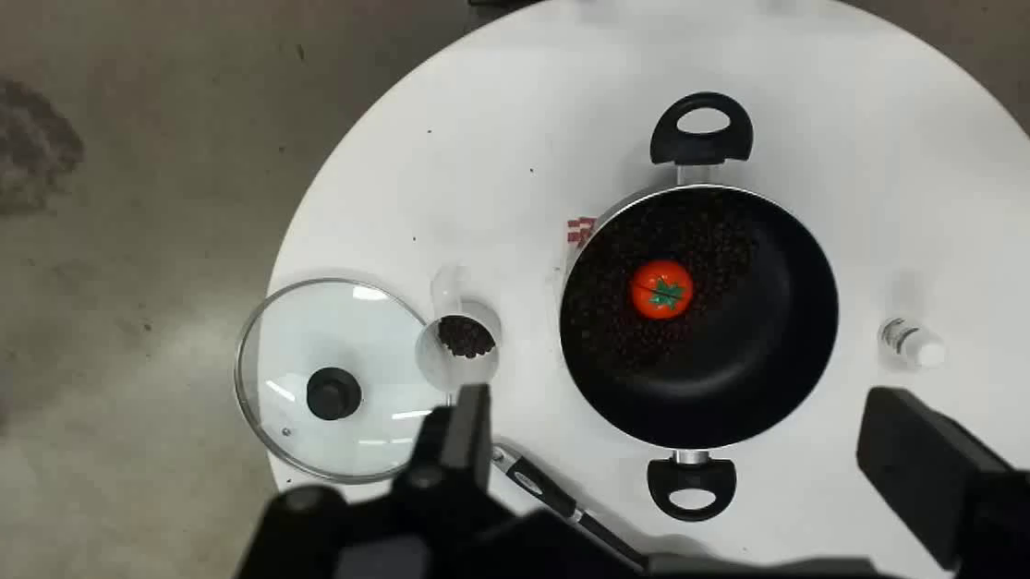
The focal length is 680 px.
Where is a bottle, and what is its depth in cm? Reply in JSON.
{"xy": [911, 344], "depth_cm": 63.1}
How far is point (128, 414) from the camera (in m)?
1.65
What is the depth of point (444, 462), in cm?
12.4
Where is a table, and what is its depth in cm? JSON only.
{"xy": [979, 195], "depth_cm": 65.4}
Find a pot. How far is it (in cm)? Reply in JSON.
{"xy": [734, 364], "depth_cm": 69.5}
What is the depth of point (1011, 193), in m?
0.65
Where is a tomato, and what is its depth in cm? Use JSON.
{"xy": [661, 291], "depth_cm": 68.7}
